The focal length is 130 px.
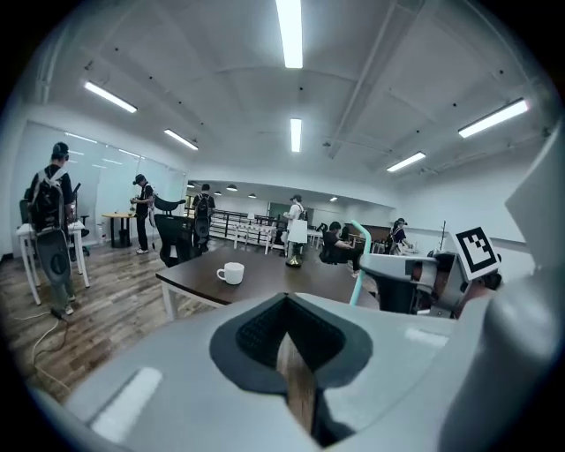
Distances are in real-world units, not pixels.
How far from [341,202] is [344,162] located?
1599 mm

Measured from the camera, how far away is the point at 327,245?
8.646 feet

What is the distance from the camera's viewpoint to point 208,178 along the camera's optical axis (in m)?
4.33

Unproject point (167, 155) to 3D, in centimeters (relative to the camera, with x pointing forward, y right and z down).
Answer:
(319.8, -375.6, -233.4)

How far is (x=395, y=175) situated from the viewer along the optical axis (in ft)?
11.84

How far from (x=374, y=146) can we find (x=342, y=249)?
2.86 m

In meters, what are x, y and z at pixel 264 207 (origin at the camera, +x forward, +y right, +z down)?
(5.181, -0.741, -0.814)

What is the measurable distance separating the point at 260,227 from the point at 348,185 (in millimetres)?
3021

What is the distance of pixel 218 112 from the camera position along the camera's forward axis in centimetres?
264.6

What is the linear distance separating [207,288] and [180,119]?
473.7 cm

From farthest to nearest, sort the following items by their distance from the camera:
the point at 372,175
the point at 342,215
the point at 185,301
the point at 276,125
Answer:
1. the point at 342,215
2. the point at 372,175
3. the point at 276,125
4. the point at 185,301

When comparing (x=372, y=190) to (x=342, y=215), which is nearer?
(x=372, y=190)

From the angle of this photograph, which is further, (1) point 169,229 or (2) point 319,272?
(1) point 169,229

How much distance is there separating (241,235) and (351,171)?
447.6 cm

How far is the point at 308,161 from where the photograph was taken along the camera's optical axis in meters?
4.00

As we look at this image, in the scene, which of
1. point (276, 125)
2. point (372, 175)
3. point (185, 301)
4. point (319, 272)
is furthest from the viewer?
point (372, 175)

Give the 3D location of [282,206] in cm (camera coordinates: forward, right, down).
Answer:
(509.2, -4.4, -83.1)

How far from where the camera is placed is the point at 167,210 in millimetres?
1115

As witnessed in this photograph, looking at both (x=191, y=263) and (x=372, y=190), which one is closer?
(x=191, y=263)

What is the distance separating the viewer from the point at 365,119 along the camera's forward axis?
2.06 m

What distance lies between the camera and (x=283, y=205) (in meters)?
5.08

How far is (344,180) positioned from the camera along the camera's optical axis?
392.5cm

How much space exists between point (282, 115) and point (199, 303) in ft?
12.89
